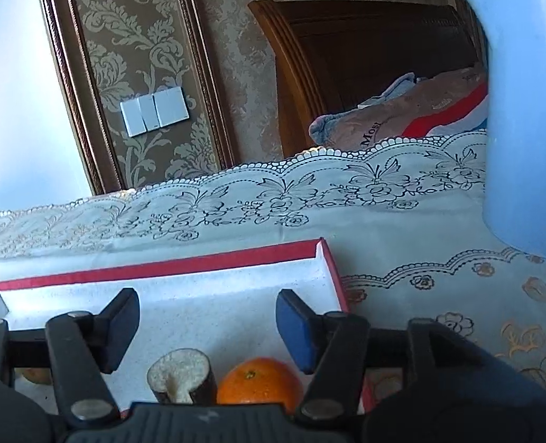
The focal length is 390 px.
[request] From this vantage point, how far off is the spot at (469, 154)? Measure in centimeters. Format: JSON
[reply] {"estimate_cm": 50.1}
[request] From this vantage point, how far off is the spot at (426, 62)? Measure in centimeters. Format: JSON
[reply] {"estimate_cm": 167.2}
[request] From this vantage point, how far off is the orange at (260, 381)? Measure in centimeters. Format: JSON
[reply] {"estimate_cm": 17.9}
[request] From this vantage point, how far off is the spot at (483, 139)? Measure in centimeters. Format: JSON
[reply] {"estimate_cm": 52.7}
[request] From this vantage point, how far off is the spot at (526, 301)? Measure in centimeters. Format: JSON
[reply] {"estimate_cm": 22.8}
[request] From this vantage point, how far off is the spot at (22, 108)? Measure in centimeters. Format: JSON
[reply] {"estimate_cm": 73.8}
